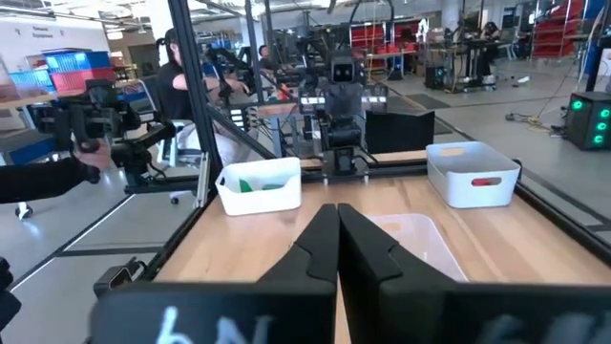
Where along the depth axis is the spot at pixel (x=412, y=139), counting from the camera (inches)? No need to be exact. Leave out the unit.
118

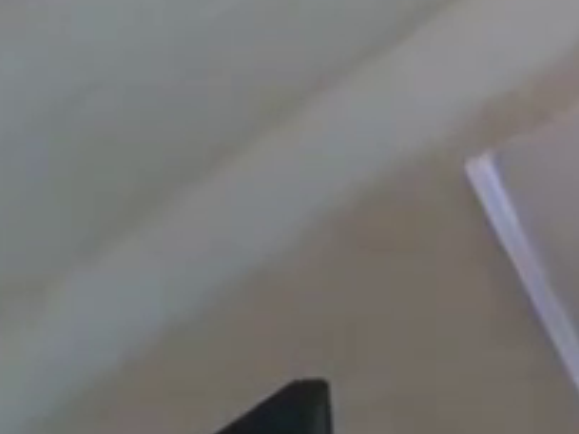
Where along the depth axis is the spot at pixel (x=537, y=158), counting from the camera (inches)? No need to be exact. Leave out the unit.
5

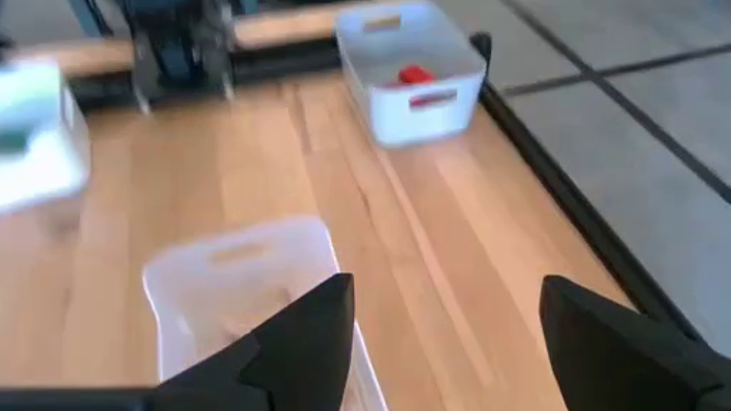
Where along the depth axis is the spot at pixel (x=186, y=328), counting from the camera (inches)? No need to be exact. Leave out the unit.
15

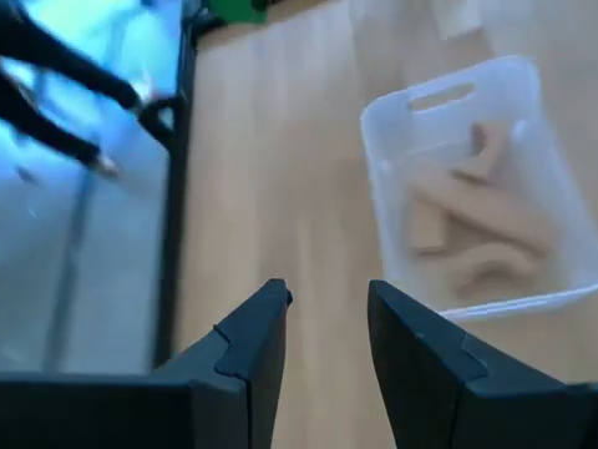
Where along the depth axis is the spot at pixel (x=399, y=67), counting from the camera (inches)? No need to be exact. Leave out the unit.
19

